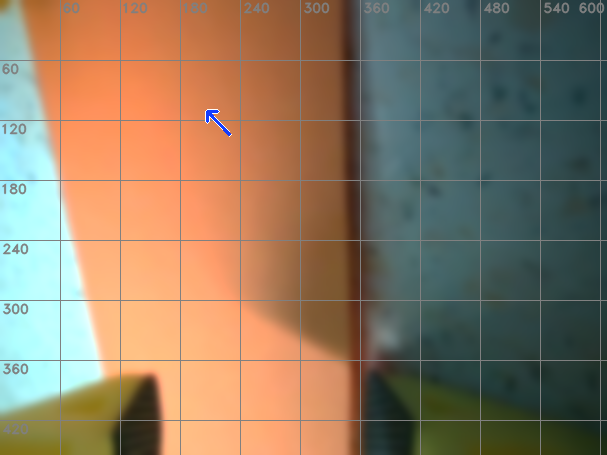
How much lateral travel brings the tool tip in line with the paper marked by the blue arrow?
0.9cm left

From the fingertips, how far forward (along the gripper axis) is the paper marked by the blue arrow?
2.9cm

